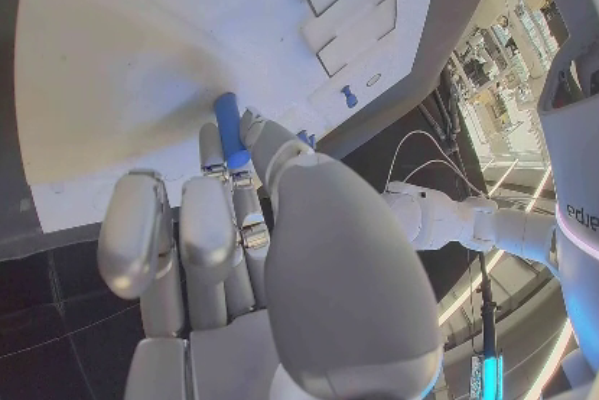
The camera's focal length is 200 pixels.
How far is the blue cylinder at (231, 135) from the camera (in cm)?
12.2
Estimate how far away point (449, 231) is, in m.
0.35
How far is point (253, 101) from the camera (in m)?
0.17
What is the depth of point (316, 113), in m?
0.25
